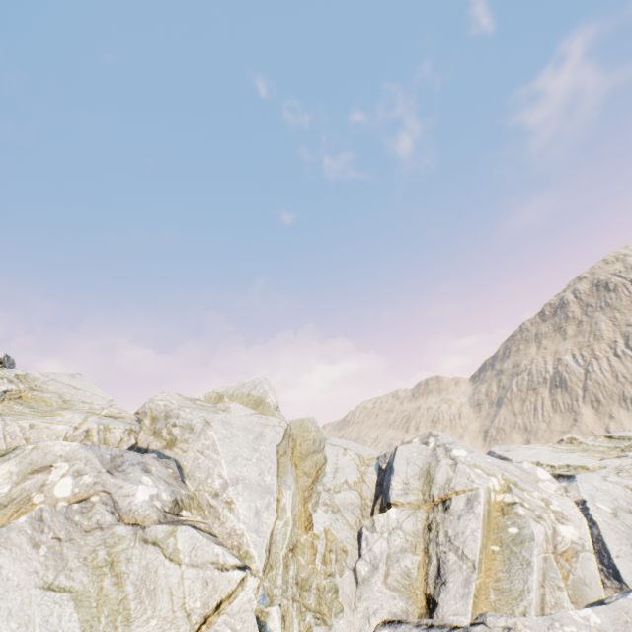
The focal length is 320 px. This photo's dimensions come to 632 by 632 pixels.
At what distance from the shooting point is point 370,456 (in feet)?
56.5

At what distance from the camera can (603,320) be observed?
228 feet

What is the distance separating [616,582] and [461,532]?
448cm

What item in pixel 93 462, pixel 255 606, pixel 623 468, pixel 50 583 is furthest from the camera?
pixel 623 468

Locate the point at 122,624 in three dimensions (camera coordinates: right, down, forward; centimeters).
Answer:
(-472, 755, 773)

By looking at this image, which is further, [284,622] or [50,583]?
[284,622]

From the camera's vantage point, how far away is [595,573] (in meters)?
9.81

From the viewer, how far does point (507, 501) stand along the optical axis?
11.8 m

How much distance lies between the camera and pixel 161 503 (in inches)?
412

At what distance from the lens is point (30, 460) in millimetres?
9977

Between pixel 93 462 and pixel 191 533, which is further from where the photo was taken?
pixel 93 462

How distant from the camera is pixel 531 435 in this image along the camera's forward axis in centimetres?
5959

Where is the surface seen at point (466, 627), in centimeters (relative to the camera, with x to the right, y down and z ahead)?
(389, 804, 816)

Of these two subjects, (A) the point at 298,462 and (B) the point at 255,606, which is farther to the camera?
(A) the point at 298,462

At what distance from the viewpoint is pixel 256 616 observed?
8.59 m

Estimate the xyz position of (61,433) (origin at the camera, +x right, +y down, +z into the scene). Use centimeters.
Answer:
(-979, 450, 1216)

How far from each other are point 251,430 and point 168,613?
23.2ft

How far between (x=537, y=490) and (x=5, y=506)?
17.8 meters

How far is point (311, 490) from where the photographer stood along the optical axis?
13.6 m

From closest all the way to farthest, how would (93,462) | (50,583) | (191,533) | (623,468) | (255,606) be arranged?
1. (50,583)
2. (255,606)
3. (191,533)
4. (93,462)
5. (623,468)

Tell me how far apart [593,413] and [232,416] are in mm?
65510

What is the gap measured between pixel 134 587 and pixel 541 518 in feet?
42.2

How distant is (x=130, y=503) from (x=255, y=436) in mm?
5443
